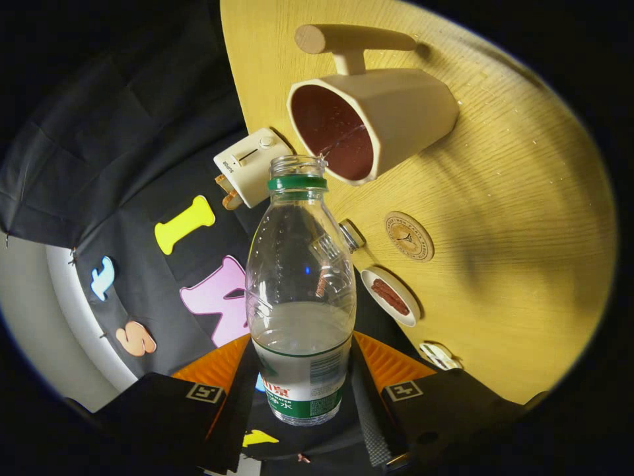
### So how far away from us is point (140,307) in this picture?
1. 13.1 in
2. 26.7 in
2

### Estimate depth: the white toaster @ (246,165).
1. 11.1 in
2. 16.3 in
2

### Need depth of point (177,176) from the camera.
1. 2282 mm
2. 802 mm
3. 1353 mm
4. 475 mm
2

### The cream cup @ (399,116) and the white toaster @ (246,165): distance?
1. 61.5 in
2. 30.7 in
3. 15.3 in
3

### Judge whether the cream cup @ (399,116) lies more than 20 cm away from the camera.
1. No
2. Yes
1

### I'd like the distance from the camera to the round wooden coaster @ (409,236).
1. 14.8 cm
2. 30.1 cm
2

